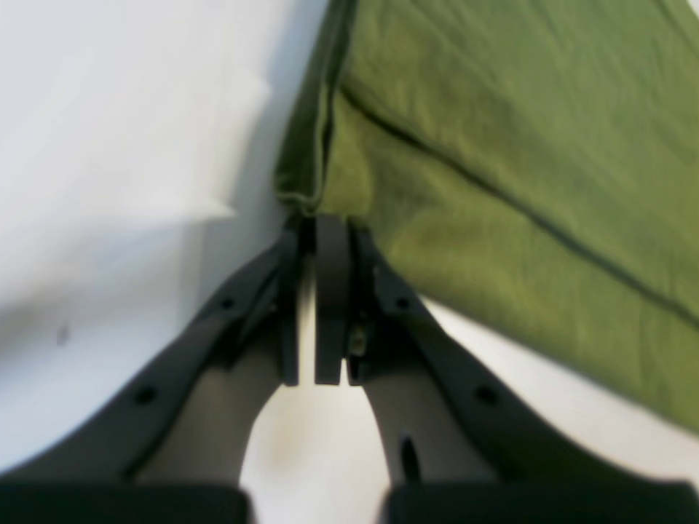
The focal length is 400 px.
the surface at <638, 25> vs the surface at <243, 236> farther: the surface at <638, 25>
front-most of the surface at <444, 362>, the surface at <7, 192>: the surface at <444, 362>
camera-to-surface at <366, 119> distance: 14.6 centimetres
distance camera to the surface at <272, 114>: 13.5 centimetres
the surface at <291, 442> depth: 13.1 centimetres
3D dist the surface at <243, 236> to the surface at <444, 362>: 8.1 centimetres
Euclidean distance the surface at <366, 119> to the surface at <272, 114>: 3.4 centimetres
